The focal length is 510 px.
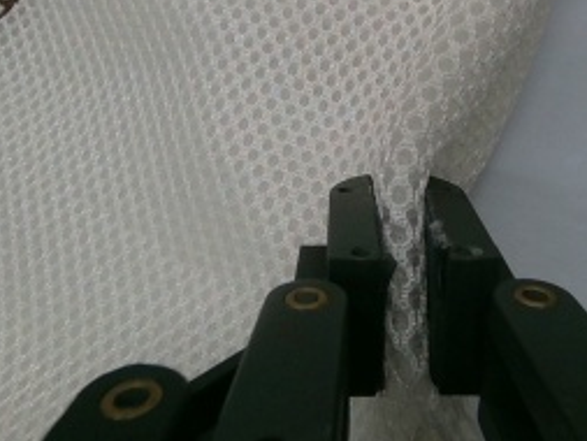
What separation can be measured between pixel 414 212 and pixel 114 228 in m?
0.088

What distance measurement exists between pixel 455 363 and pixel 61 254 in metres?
0.113

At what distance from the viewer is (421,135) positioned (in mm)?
99

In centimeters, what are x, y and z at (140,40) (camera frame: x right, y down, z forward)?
(-4.6, -5.5, 16.0)

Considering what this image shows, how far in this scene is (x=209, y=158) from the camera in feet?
0.461

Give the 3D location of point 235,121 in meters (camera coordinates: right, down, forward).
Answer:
(-0.015, -0.027, 0.141)

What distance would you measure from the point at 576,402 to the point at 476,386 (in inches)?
1.15

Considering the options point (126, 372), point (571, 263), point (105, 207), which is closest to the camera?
point (126, 372)

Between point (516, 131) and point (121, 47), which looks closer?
point (516, 131)

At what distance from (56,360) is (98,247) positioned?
0.098 ft

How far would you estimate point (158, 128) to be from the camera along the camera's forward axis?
15.1 cm

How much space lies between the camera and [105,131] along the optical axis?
15.8 cm

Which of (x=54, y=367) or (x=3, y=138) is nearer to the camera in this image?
(x=54, y=367)

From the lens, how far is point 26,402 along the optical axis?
132 millimetres

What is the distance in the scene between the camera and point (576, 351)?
57 mm

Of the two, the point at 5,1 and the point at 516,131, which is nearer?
the point at 516,131

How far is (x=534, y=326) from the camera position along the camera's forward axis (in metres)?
0.062

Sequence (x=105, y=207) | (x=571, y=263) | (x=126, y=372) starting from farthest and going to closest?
1. (x=105, y=207)
2. (x=571, y=263)
3. (x=126, y=372)

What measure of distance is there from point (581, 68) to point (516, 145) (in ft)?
0.101

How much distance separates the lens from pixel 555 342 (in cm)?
5.9

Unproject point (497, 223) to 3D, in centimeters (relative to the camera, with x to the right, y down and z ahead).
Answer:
(5.1, 0.1, 12.0)

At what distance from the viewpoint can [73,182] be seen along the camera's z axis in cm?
15.5

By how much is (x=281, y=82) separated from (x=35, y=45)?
0.089m
